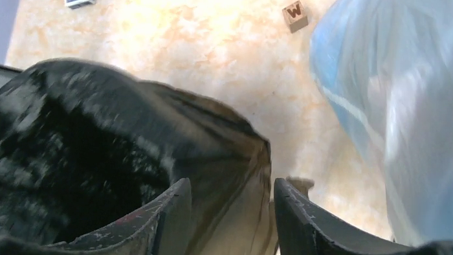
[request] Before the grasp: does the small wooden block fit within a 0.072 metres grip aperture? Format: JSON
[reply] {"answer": true}
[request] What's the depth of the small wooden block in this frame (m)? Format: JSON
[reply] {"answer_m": 0.430}
